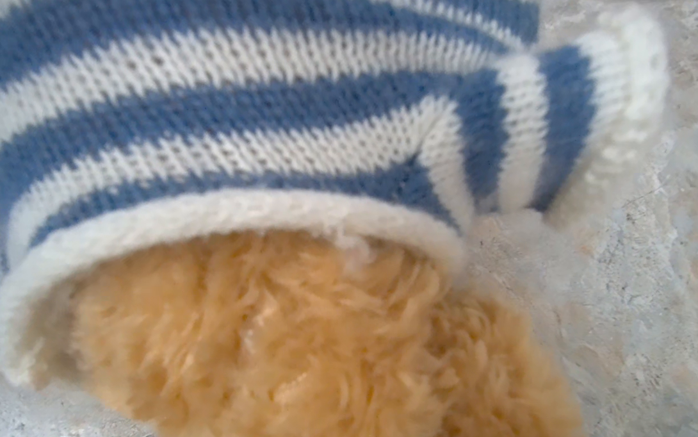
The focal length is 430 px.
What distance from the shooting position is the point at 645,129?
0.080 meters

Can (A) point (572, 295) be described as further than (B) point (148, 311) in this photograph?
Yes

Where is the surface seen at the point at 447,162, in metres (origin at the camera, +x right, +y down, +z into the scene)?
(0.016, -0.008, 0.076)

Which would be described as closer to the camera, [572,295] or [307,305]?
[307,305]

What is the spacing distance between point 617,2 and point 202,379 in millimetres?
303

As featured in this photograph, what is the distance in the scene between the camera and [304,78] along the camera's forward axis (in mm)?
69

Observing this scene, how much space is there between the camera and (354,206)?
67 mm

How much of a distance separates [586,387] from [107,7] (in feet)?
0.637

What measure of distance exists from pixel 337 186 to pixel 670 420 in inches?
7.25

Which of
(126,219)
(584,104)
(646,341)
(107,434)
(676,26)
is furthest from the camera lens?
(676,26)

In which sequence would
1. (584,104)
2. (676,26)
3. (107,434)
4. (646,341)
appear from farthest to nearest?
(676,26) > (646,341) > (107,434) > (584,104)

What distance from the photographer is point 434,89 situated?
0.077 meters

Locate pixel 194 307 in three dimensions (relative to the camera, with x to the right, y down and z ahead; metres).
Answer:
(-0.024, 0.013, 0.065)

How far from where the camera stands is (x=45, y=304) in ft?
0.216

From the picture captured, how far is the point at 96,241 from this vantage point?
5.9cm

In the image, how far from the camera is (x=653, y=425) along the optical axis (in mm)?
170

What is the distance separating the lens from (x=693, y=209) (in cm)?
21.6

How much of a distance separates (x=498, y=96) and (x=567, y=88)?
12 millimetres

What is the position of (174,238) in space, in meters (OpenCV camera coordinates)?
(-0.025, 0.003, 0.061)

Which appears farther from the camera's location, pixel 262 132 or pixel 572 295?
pixel 572 295

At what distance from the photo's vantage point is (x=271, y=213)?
63 millimetres

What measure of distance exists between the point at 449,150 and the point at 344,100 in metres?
0.020
